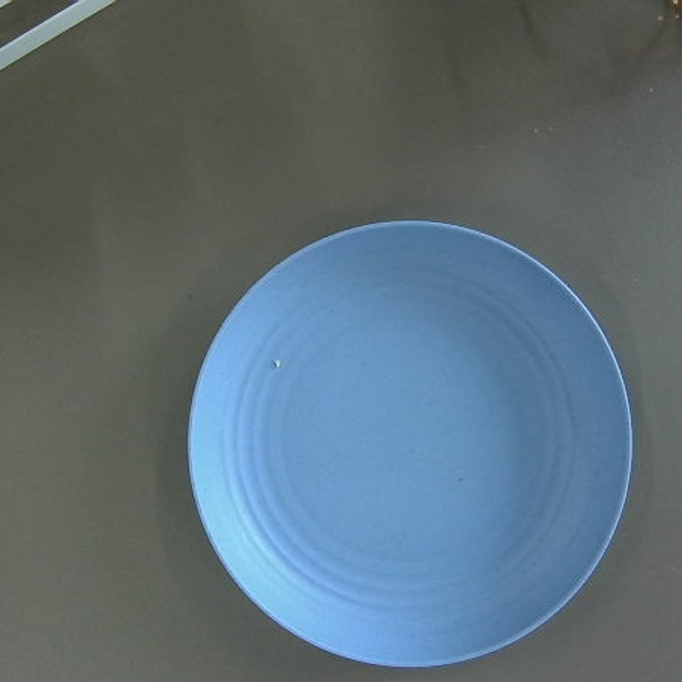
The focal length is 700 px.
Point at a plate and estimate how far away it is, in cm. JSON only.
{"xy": [410, 442], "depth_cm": 37.7}
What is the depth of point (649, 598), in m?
0.376
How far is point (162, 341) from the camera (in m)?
0.382
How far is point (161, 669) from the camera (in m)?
0.374
